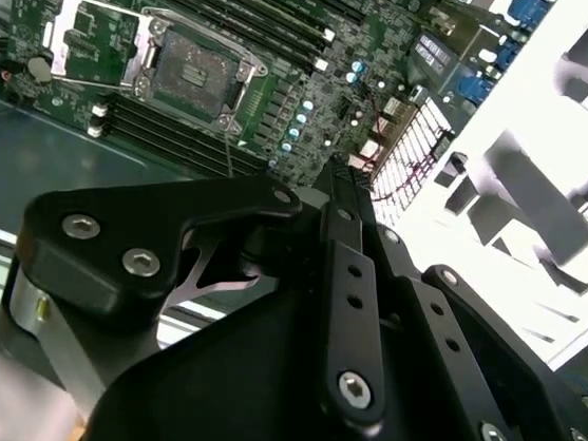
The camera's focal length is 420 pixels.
Q: From where this photo was taken, how far away is the surface at (414, 34)? Roughly is fine.
A: 309 millimetres
Q: Find the depth of the surface at (258, 200). Roughly is fine.
A: 106 millimetres
Q: Find the distance between the surface at (585, 330) and the camera. Roughly is fine.
A: 486 millimetres
Q: What's the distance to the socket at (195, 71) from the camera position? Roughly is fine.
A: 334 millimetres
Q: Which is farther from the spot the photo was taken from, the surface at (111, 371) or the surface at (315, 271)?
A: the surface at (315, 271)
Q: what's the real distance the surface at (585, 330) to the socket at (195, 71)
Roughly is fine.
A: 518 millimetres
Q: Guess how far the surface at (62, 207) is from the lens. Roughly is fine.
A: 77 millimetres
Q: Range to the surface at (67, 211)? Roughly is fine.
A: 76 millimetres
